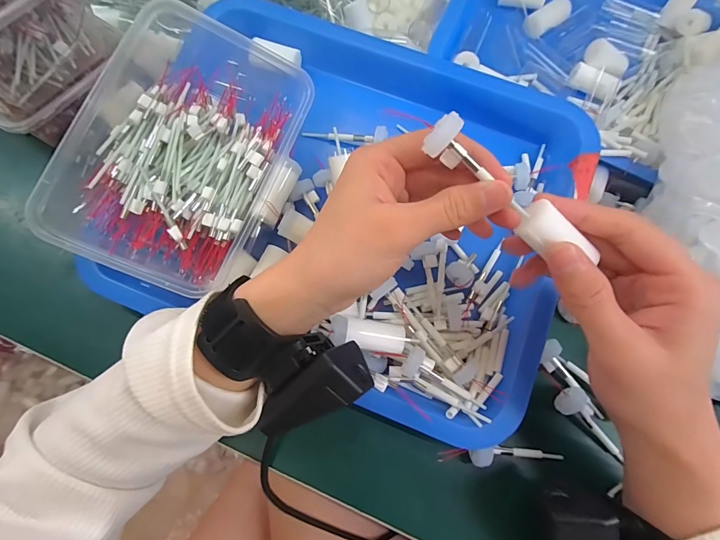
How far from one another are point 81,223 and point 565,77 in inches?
15.73

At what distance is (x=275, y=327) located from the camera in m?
0.187

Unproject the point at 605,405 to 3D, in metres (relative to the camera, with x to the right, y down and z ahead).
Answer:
(0.126, 0.069, 0.184)

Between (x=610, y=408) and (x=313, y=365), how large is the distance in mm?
153

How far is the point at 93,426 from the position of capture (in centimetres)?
19.2

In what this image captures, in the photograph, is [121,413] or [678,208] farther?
[678,208]

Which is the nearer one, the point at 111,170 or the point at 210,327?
the point at 210,327

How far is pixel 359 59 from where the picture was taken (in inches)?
12.19

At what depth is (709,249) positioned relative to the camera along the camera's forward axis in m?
0.234

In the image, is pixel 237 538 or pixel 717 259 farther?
pixel 237 538

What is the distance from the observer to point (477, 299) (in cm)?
26.8

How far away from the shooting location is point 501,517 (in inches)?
9.24

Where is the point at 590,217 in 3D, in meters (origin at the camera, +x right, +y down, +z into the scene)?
(0.110, -0.025, 0.171)

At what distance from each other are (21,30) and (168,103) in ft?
0.415

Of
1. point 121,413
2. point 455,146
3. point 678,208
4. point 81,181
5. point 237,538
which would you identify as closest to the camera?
point 455,146

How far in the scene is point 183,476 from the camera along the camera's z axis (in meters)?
0.718

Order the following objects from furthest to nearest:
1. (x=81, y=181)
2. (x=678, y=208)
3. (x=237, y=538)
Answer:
(x=237, y=538), (x=678, y=208), (x=81, y=181)

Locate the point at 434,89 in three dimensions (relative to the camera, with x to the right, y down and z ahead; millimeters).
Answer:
(63, -154, 306)

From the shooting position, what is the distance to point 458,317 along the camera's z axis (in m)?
0.250

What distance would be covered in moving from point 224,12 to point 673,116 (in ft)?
1.226

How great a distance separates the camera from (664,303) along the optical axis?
0.533ft

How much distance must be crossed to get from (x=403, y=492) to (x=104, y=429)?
18.1 centimetres

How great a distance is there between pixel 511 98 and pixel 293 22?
0.628 feet
